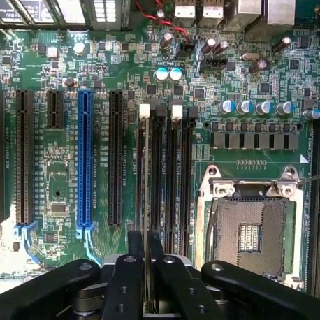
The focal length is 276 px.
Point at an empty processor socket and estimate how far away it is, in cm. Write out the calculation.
Position in the image: (252, 229)
Edges: (197, 222), (302, 225)
Span in the image = sqrt((302 - 197)^2 + (225 - 222)^2) = 105 px
Real span: about 7.6 cm
Distance = focal length * real span / span in the image = 276 * 7.6 / 105 = 20.0 cm
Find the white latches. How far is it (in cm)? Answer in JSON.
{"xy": [144, 111], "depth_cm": 17.3}
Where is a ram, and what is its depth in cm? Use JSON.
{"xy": [144, 168], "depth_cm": 19.0}
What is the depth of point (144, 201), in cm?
19.0
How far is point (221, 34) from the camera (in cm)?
18.8
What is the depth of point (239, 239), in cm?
19.3
